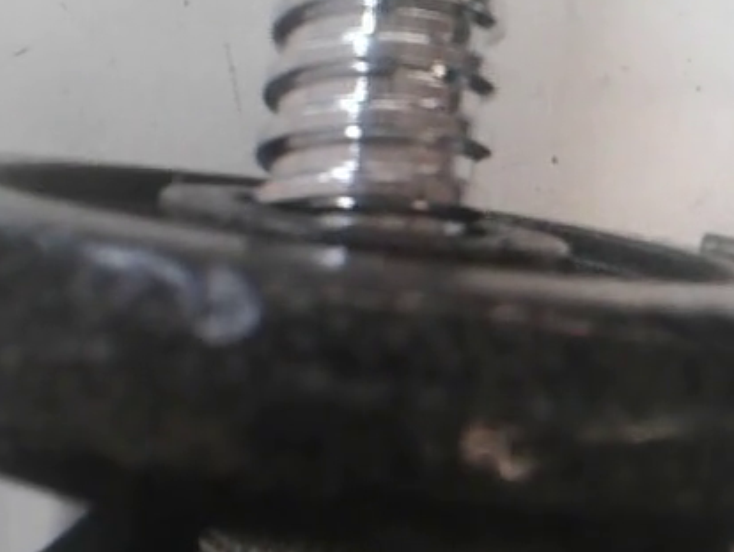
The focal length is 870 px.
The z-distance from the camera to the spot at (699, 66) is 15.1 centimetres.
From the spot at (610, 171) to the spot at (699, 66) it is 2.4 centimetres.
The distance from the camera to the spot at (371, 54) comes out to 8.4 centimetres.
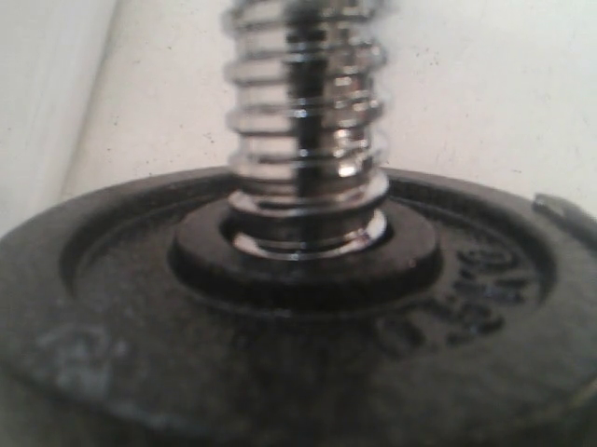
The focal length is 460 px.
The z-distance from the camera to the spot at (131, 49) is 15.5 centimetres.
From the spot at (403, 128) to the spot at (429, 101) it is 1.3 centimetres.
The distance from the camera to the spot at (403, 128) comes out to 16.9 centimetres.
